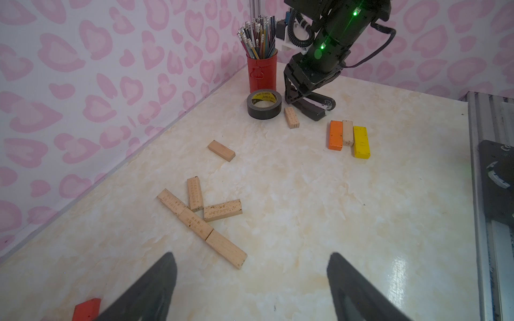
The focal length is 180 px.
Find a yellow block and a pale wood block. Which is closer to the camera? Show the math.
Yellow block: pixel (361, 145), depth ≈ 41.6 cm
Pale wood block: pixel (223, 246), depth ≈ 31.5 cm
Compare the depths: 31.5 < 41.6
Answer: pale wood block
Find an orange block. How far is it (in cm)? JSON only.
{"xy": [336, 125], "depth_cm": 46.2}
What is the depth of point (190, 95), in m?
0.610
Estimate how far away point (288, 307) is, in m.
0.268
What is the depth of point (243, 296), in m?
0.280
